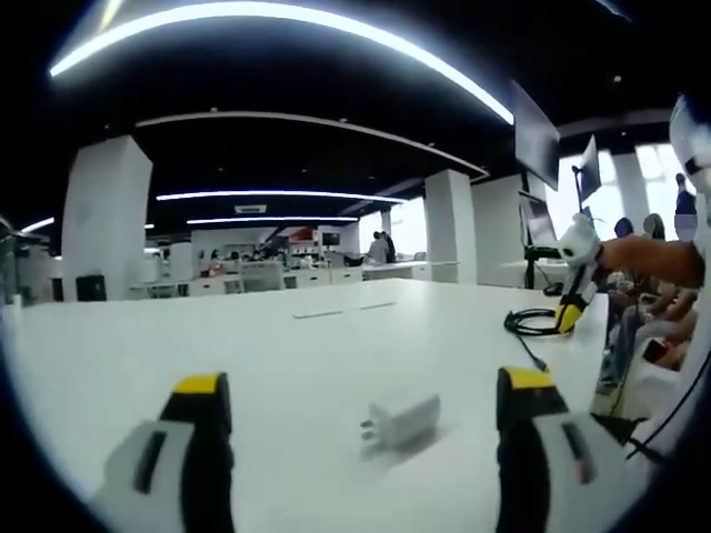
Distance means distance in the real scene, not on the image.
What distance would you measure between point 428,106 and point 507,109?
3.504 feet

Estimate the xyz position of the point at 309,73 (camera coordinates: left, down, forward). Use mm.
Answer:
(534, -2016, 1787)

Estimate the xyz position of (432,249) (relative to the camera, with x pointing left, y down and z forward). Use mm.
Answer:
(-1553, -368, 4861)

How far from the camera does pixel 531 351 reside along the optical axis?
0.250 metres

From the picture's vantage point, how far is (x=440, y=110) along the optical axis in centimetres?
257.3

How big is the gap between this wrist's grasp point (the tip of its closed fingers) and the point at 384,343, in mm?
262

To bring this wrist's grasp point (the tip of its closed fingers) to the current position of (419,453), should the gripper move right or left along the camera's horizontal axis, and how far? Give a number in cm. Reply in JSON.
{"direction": "right", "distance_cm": 4.5}

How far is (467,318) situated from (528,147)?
74.9 centimetres

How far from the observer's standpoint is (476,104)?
7.662 ft

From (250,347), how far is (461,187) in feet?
16.272

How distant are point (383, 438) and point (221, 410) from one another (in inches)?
4.69

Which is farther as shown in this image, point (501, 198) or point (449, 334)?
point (501, 198)

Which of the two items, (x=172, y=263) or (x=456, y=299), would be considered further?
(x=172, y=263)

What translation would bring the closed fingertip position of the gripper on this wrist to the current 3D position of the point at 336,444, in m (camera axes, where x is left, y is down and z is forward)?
(0.016, 0.088, 0.018)

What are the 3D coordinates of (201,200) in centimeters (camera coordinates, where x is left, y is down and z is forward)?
(375.2, -155.9, 444.3)

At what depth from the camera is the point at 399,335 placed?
0.403 m

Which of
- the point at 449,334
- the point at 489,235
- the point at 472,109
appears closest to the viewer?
the point at 449,334

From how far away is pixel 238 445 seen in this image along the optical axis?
126 millimetres

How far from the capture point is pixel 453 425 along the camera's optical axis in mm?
150

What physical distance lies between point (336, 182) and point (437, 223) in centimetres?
237.7

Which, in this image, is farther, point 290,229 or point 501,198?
point 290,229

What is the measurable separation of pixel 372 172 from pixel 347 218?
1.626 m

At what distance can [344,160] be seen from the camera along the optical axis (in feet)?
13.245

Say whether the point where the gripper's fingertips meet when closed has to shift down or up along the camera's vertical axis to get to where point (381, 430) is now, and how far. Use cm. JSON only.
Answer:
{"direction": "down", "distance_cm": 6.7}

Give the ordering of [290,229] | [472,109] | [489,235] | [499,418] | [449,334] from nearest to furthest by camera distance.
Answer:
[499,418] < [449,334] < [472,109] < [489,235] < [290,229]

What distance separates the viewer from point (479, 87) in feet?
5.380

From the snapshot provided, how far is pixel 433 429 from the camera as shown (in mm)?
151
